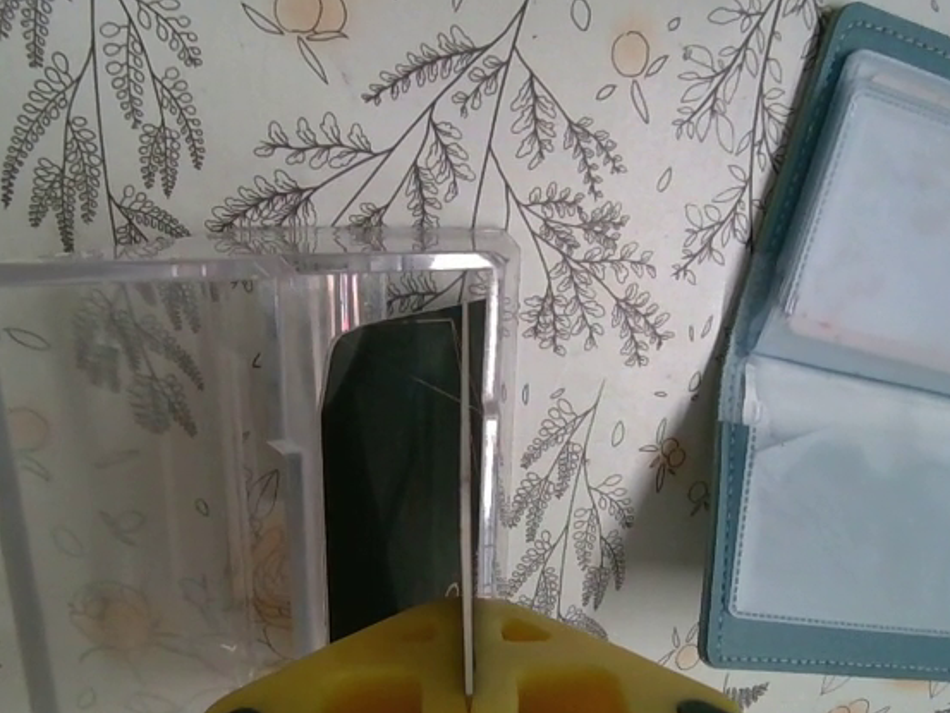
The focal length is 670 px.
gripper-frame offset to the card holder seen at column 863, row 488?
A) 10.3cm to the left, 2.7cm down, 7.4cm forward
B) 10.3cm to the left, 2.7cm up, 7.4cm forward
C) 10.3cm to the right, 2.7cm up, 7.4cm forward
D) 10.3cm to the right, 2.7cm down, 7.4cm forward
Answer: D) 10.3cm to the right, 2.7cm down, 7.4cm forward
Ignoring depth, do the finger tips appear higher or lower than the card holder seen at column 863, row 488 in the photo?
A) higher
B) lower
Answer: B) lower
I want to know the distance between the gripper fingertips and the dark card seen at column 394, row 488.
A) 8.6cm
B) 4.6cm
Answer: B) 4.6cm
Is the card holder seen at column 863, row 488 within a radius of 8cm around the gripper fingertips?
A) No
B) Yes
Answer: A) No
